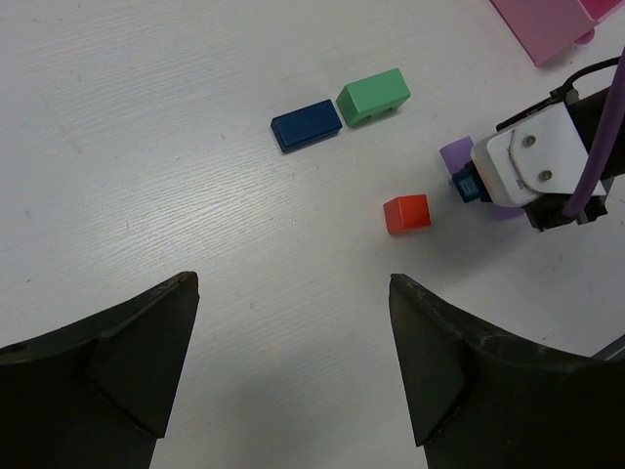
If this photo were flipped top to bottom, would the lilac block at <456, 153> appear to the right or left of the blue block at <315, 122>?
right

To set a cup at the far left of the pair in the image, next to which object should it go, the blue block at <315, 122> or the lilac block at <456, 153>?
the blue block

